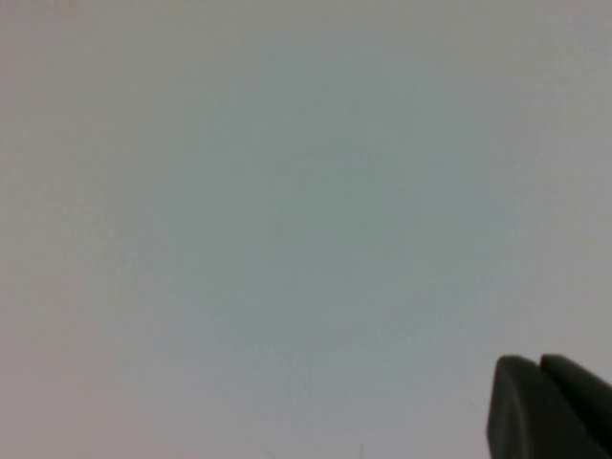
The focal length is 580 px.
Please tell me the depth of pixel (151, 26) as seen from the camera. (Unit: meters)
0.416 m or so.
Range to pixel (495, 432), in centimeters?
Looks like 11.1 cm.
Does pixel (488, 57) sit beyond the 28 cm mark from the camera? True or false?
True
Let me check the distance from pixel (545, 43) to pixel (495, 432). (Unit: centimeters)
My estimate is 35.9 cm.
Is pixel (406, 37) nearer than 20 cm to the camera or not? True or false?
False
